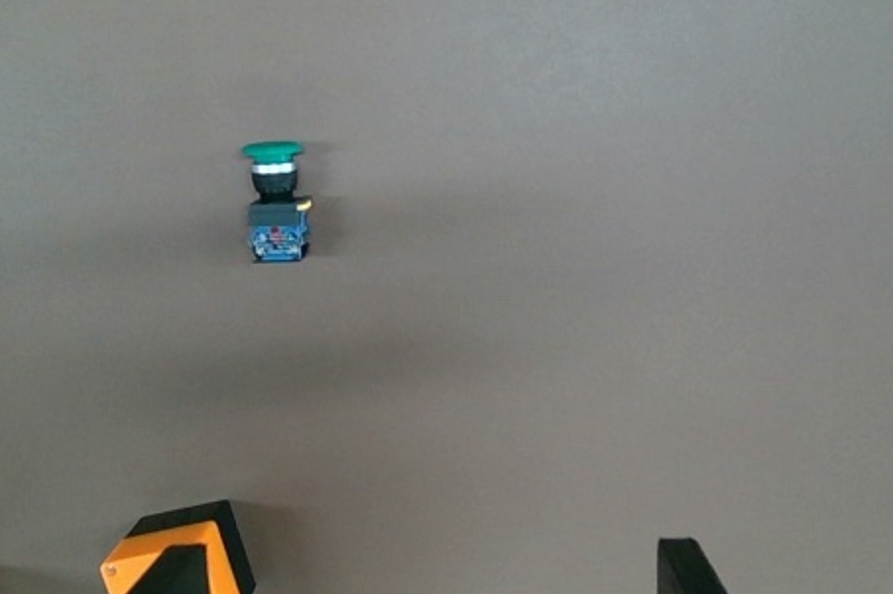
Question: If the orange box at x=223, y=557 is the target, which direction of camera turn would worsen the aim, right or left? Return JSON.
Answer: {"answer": "right"}

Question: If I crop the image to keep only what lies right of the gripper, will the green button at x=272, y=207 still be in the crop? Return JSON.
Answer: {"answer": "no"}

